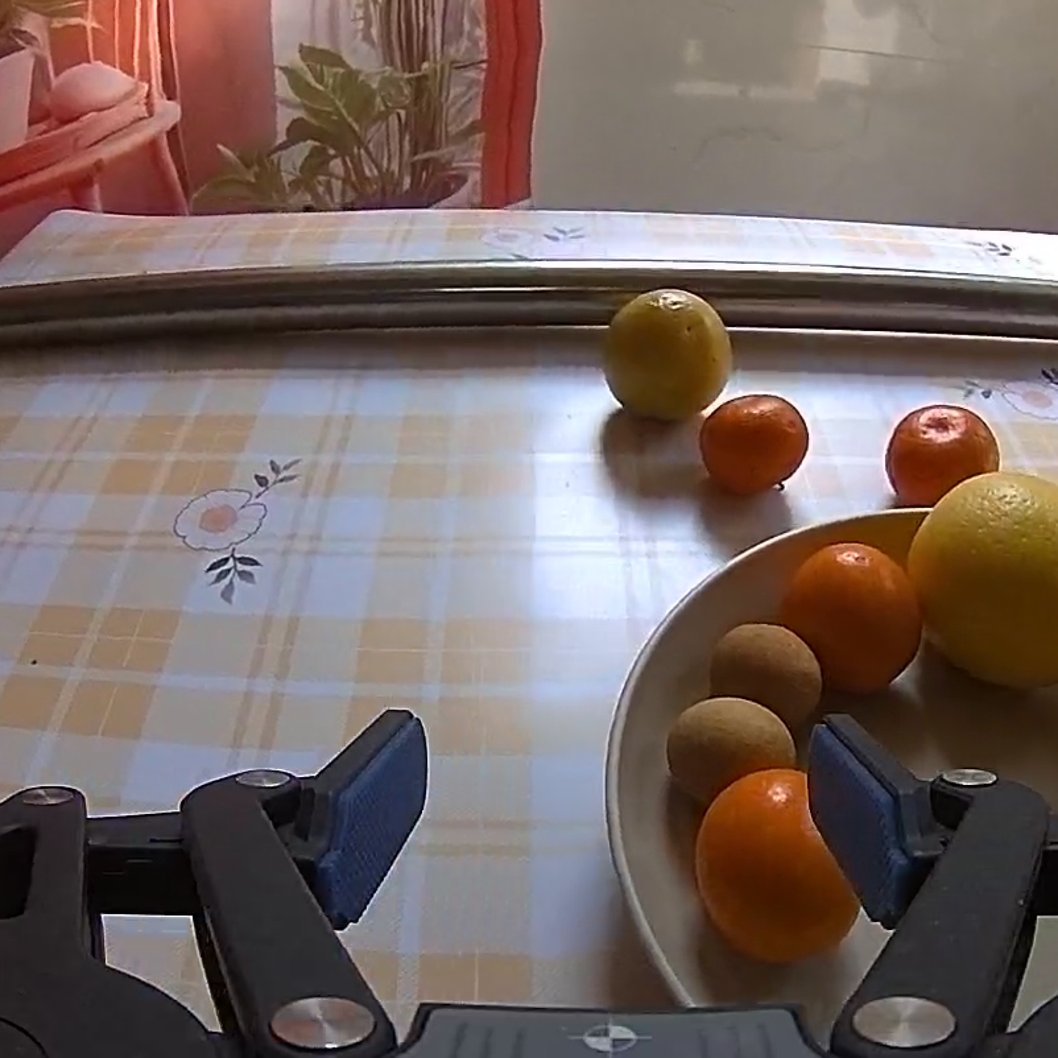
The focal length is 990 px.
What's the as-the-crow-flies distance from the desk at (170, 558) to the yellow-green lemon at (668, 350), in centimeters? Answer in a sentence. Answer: The straight-line distance between the desk at (170, 558) and the yellow-green lemon at (668, 350) is 17.8 centimeters.
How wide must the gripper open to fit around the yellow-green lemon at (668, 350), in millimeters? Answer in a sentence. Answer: The true width of the yellow-green lemon at (668, 350) is 45 millimeters.
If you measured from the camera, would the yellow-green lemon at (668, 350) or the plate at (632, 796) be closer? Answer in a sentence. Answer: Between the yellow-green lemon at (668, 350) and the plate at (632, 796), the one that comes first in depth is the plate.
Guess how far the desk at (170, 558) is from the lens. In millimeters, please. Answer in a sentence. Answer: From the lens, the desk at (170, 558) is about 289 millimeters away.
